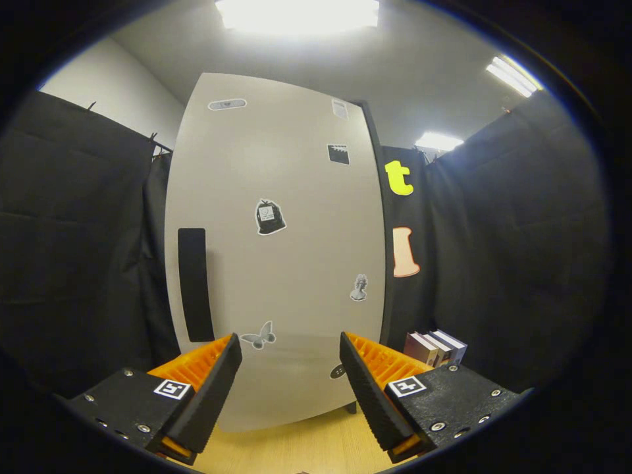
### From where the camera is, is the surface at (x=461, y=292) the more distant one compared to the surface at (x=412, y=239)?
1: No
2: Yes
1: No

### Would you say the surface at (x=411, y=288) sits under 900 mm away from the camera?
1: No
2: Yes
1: No

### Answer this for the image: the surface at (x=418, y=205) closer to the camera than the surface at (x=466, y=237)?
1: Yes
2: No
2: No

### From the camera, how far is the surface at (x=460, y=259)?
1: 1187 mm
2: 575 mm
1: 1187 mm

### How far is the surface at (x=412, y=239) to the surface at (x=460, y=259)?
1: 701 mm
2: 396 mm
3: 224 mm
2: 396 mm

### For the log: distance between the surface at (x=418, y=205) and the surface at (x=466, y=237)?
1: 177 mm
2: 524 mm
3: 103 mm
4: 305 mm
2: 524 mm

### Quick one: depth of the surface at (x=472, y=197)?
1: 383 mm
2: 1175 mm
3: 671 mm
2: 1175 mm

